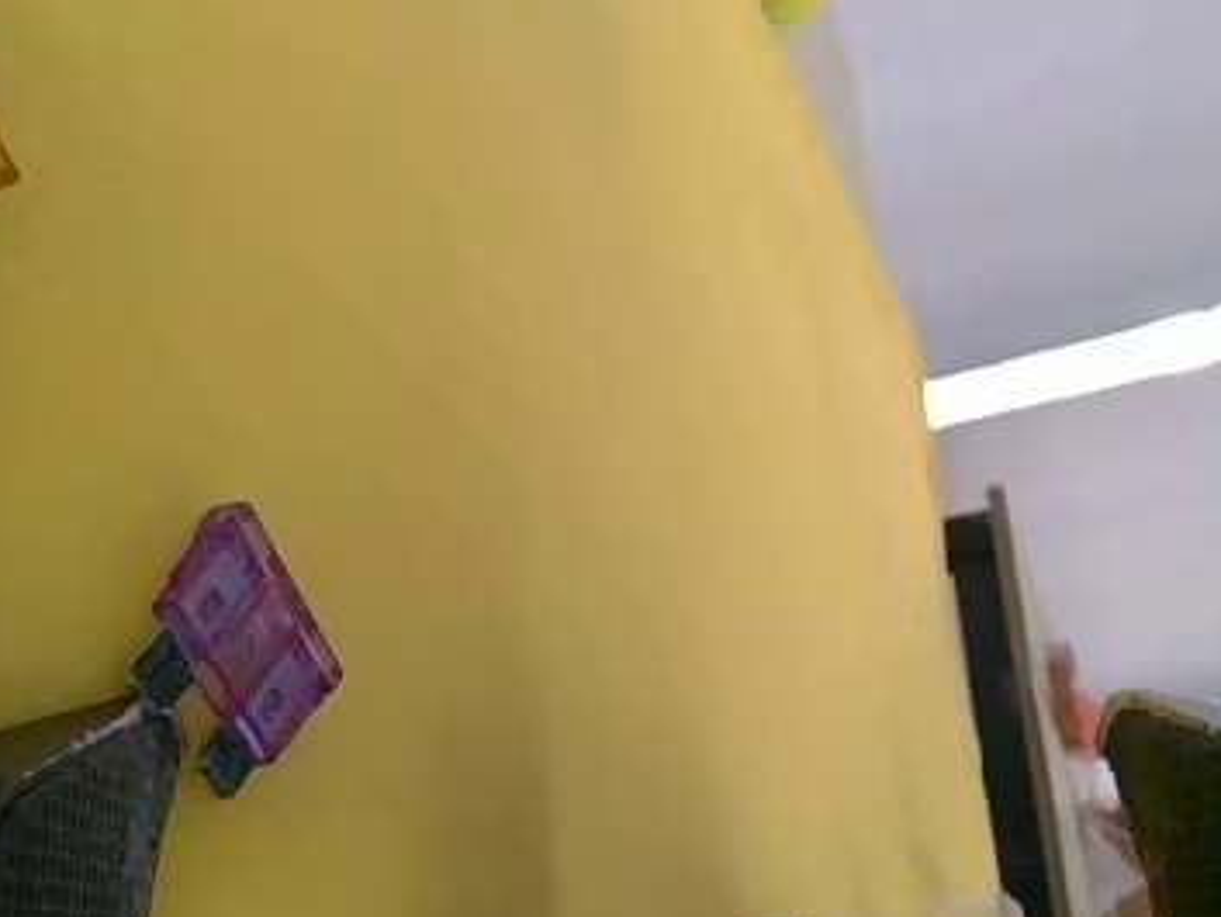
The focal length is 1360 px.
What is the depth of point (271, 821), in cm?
11.3
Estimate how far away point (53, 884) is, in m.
0.073
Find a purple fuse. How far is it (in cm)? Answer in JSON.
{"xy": [254, 638], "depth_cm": 10.9}
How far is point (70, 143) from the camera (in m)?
0.107
